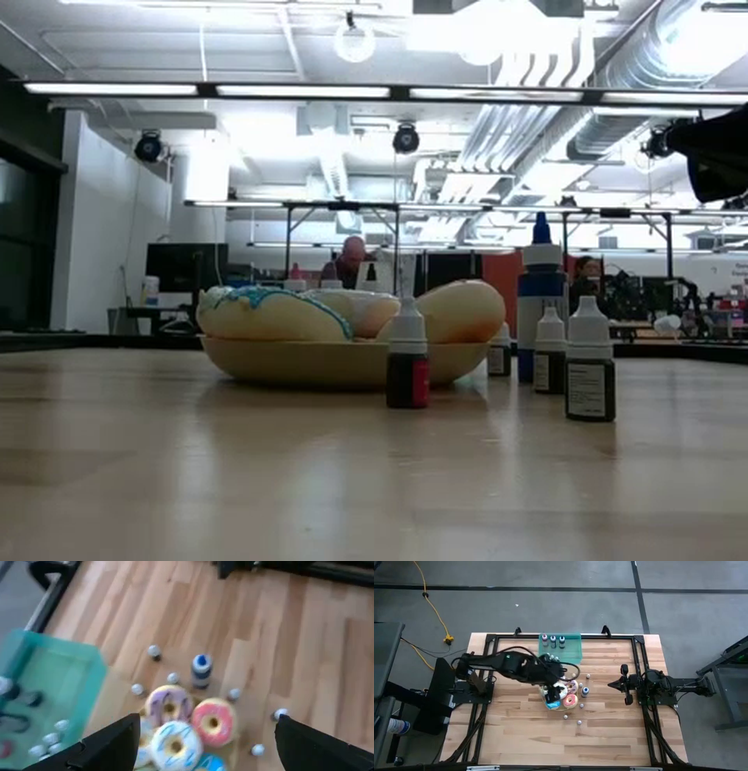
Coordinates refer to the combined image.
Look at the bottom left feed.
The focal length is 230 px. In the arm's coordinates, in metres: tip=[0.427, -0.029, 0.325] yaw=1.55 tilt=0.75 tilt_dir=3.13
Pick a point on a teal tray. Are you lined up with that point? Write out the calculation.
Teal tray: at (58, 689)
Spot straight below the gripper: (201, 765)
Error right in the picture ≈ -0.281 m
Error up in the picture ≈ 0.148 m
Picture right, in the arm's axes = (cos(yaw), sin(yaw)) = (cos(1.55), sin(1.55)) = (0.021, 1.000)
Picture up, in the arm's axes = (-sin(yaw), cos(yaw)) = (-1.000, 0.021)
Move = error right × picture right + error up × picture up = -0.281 × (0.021, 1.000) + 0.148 × (-1.000, 0.021) = (-0.154, -0.278) m
Target = tip + move = (0.427, -0.029) + (-0.154, -0.278) = (0.273, -0.307) m
Length of the move = √((-0.154)² + (-0.278)²) = 0.318 m
Lined up (within 0.02 m)? 0.318 ≥ 0.02, so no
